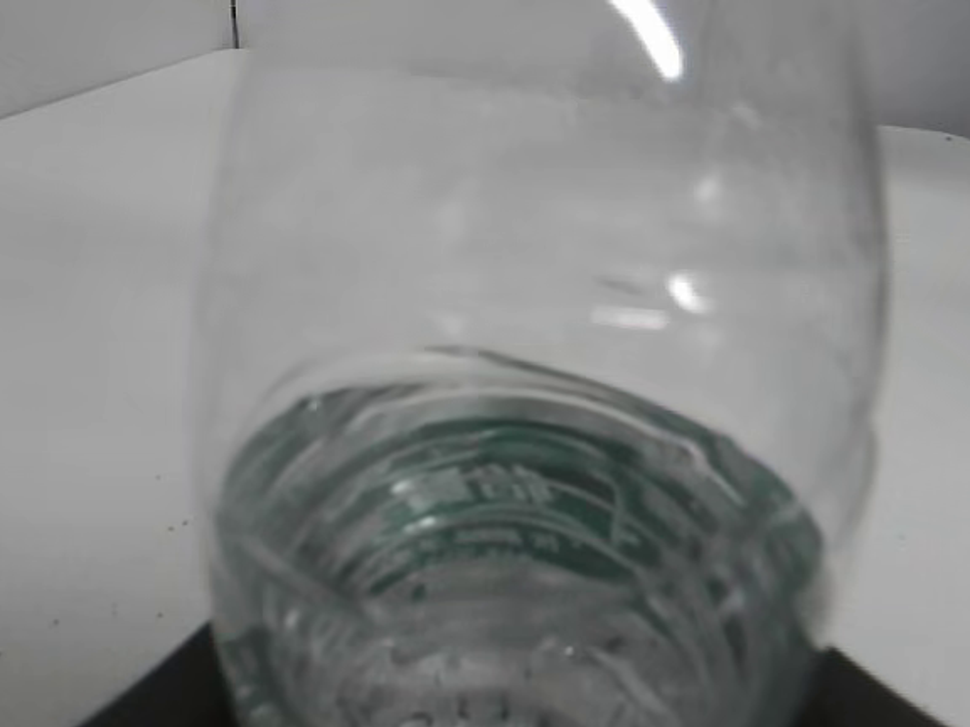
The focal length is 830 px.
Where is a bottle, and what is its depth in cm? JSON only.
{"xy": [543, 295], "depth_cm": 33.5}
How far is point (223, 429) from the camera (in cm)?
24.3
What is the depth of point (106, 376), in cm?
26.6
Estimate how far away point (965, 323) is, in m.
0.34
